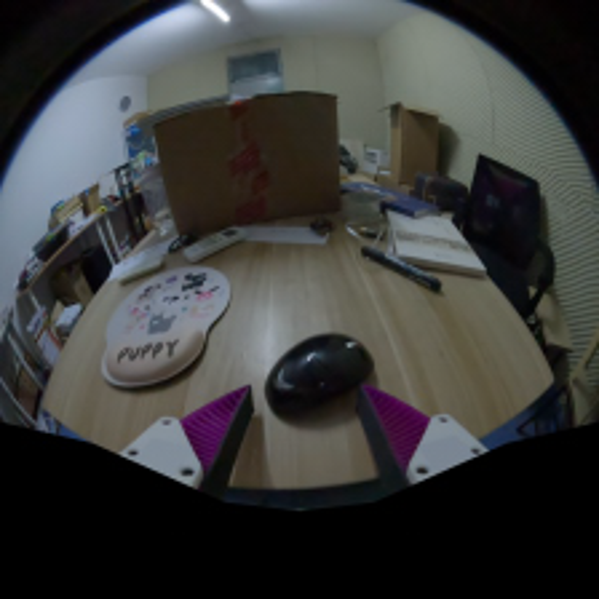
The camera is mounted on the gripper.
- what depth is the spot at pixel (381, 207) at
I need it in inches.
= 21.0
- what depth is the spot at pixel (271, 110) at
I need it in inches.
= 14.7
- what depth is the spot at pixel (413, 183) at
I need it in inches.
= 71.0
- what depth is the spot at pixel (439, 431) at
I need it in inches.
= 3.1
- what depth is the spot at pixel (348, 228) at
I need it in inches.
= 18.8
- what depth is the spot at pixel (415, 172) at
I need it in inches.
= 67.7
